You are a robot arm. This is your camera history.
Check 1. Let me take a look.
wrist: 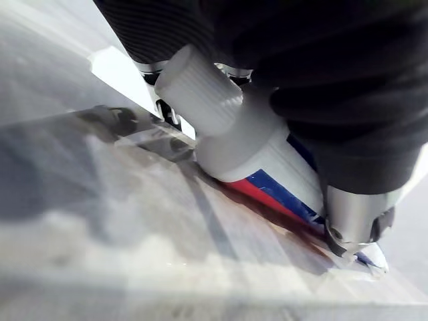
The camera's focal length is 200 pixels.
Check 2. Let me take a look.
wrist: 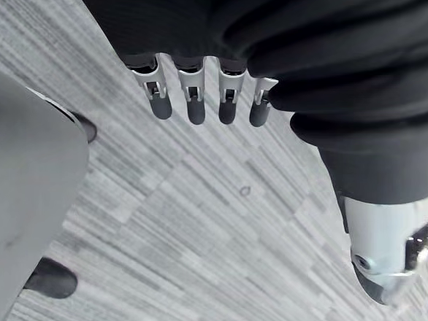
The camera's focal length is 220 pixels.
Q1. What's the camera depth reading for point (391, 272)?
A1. 12cm

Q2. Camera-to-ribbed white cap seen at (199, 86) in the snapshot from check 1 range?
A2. 8cm

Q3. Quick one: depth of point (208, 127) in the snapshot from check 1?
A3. 8cm

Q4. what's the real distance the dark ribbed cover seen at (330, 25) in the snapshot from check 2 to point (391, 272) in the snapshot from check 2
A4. 14cm

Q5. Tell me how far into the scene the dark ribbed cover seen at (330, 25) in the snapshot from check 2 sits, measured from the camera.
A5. 5cm

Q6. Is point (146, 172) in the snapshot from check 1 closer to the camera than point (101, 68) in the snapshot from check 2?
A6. Yes

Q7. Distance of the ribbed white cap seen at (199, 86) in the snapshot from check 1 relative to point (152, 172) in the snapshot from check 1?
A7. 4cm

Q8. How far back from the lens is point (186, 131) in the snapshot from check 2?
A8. 64cm

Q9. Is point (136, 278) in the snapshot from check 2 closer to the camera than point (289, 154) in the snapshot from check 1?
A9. No

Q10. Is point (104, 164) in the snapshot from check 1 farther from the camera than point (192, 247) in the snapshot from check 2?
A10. No

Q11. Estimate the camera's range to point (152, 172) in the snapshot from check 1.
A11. 8cm

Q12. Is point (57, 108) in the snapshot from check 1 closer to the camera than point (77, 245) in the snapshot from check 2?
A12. Yes

